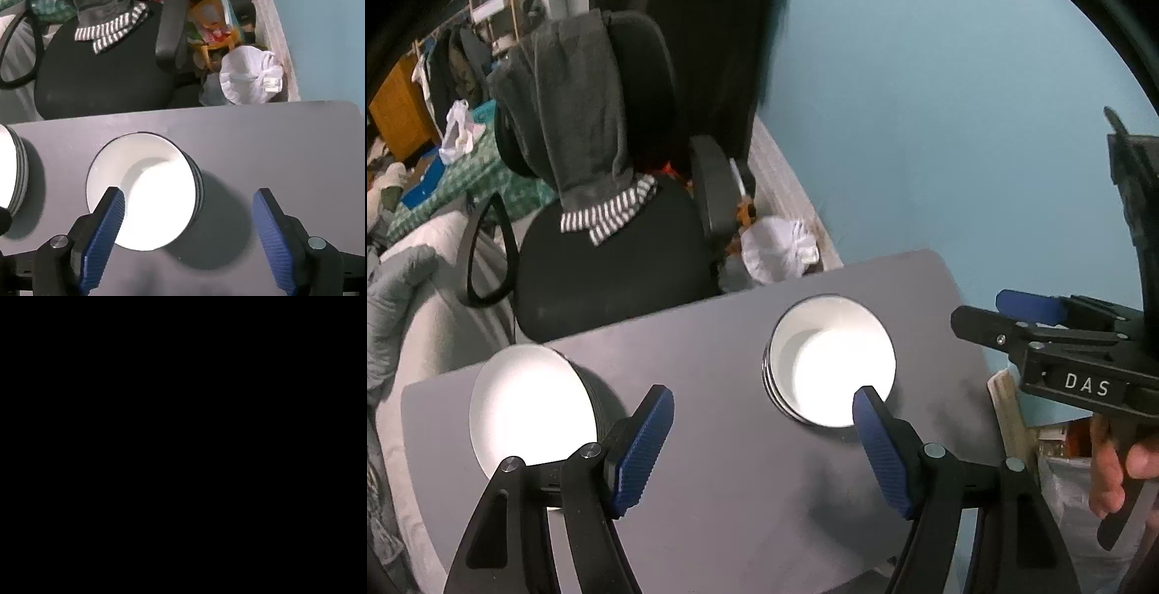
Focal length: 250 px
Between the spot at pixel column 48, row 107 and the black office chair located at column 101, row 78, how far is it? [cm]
Going straight from the black office chair located at column 101, row 78 to the spot at pixel column 48, row 107 covers 19.2 cm.
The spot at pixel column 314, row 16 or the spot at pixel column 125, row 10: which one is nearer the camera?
The nearer to the camera, of the spot at pixel column 314, row 16 and the spot at pixel column 125, row 10, is the spot at pixel column 314, row 16.
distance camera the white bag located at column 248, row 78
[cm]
Judging by eye, the white bag located at column 248, row 78 is 68.0 cm from the camera.
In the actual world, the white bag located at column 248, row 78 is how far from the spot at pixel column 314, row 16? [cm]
The estimated distance from the spot at pixel column 314, row 16 to the white bag located at column 248, row 78 is 29.8 cm.
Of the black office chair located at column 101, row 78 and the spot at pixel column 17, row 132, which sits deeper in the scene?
Comparing the black office chair located at column 101, row 78 with the spot at pixel column 17, row 132, the object at greater depth is the black office chair located at column 101, row 78.
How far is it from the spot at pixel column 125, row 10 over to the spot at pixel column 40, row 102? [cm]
The direct distance between the spot at pixel column 125, row 10 and the spot at pixel column 40, row 102 works out to 37.7 cm.
